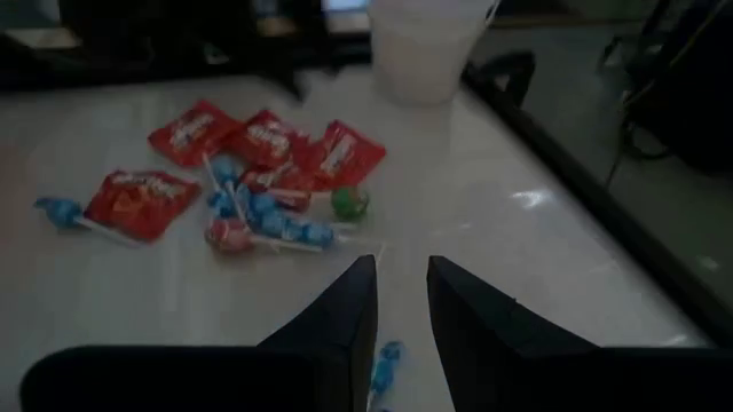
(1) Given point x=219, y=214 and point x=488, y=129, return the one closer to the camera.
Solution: Point x=219, y=214 sits closer.
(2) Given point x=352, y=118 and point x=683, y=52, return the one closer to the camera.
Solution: Point x=352, y=118 sits closer.
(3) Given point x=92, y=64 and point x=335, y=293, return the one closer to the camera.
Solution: Point x=335, y=293 sits closer.
